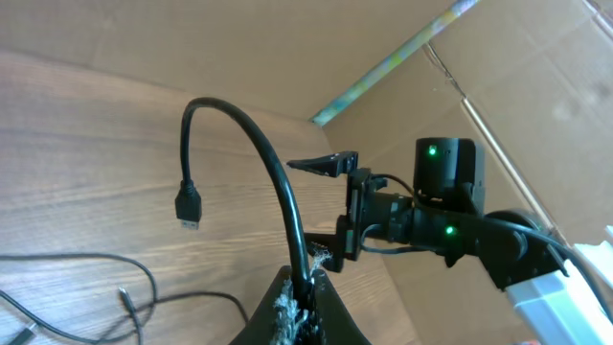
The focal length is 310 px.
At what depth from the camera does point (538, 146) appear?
75.3 cm

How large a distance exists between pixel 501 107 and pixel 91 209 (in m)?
0.926

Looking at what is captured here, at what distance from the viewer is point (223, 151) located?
737 millimetres

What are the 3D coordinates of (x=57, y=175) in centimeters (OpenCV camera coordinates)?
(-37.5, 0.4, 46.3)

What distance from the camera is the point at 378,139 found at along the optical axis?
1010 mm

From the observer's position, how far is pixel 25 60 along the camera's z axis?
518mm

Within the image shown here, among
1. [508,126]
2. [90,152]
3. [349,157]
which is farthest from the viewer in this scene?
[508,126]

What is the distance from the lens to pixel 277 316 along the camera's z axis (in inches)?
2.51

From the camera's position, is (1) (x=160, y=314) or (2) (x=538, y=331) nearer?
(2) (x=538, y=331)

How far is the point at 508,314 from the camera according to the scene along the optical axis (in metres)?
0.776

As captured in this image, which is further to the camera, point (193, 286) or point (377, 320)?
point (377, 320)

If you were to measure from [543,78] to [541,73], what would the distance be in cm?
1.3

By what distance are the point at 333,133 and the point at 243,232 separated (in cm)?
58.4

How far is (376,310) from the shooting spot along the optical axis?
83.3cm

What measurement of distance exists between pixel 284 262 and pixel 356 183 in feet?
1.327

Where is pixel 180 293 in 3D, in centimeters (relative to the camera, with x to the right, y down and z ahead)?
(-20.6, 19.5, 50.0)

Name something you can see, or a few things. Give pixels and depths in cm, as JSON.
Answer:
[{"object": "cardboard wall", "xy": [536, 86], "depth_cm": 76.1}]

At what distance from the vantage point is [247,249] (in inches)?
25.17
